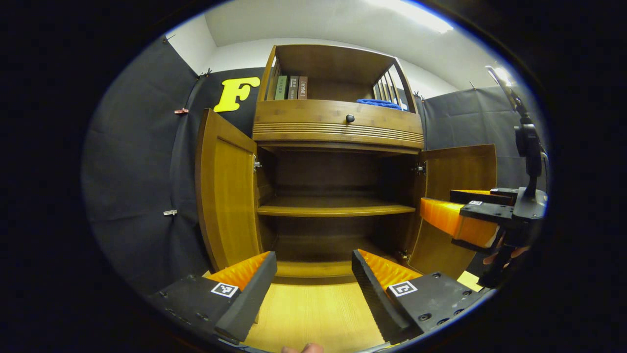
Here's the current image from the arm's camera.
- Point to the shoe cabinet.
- column 338, row 142
